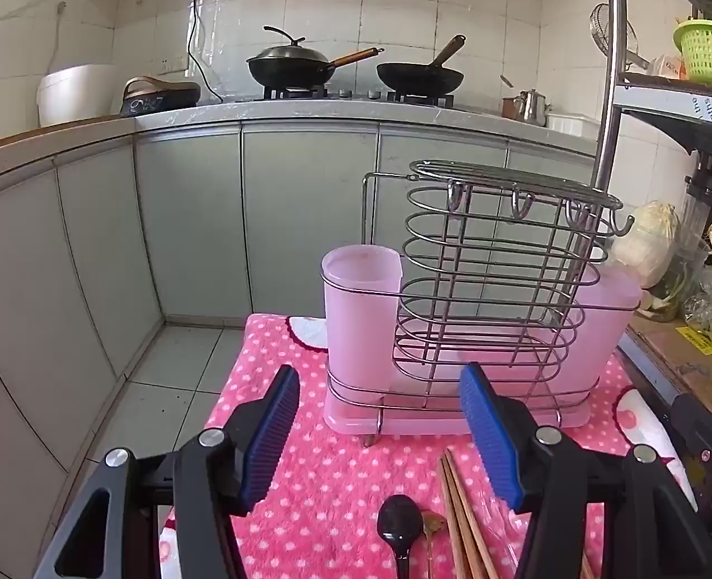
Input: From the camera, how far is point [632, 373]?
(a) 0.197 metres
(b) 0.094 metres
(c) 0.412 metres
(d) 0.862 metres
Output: c
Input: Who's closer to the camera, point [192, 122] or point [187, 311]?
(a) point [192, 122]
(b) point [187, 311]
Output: a
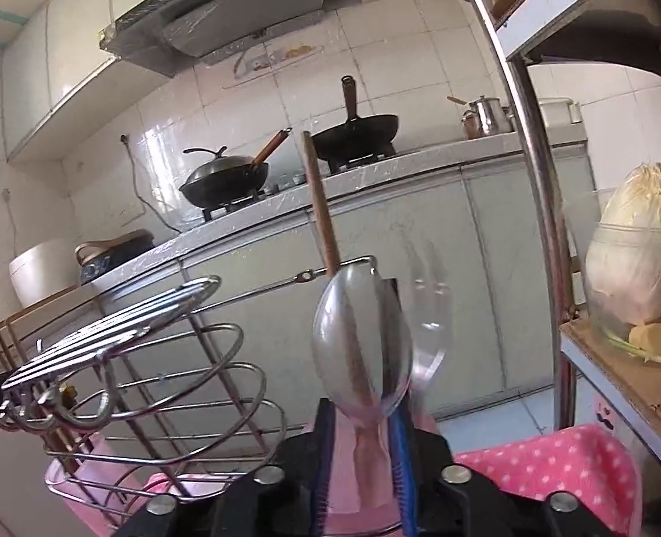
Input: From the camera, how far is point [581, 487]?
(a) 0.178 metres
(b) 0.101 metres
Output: a
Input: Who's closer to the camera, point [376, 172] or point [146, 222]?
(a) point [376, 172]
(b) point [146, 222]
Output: a
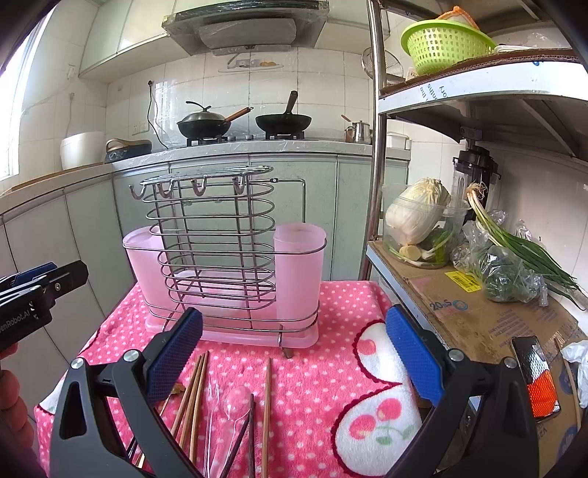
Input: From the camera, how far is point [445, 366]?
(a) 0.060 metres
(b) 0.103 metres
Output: a
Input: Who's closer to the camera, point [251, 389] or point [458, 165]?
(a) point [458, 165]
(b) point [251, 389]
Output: b
